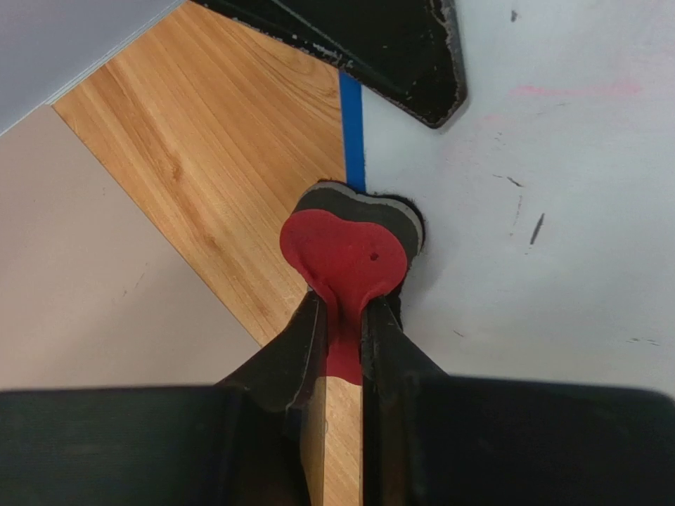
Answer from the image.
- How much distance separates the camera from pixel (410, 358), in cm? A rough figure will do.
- Roughly 9 centimetres from the viewpoint.
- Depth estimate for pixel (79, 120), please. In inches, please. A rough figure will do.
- Its depth is about 13 inches.
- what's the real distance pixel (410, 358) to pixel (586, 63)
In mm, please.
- Looks like 71 millimetres.
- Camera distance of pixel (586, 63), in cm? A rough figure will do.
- About 9 centimetres from the camera.
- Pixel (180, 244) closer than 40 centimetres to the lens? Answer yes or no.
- Yes
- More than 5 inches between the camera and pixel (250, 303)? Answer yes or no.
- Yes
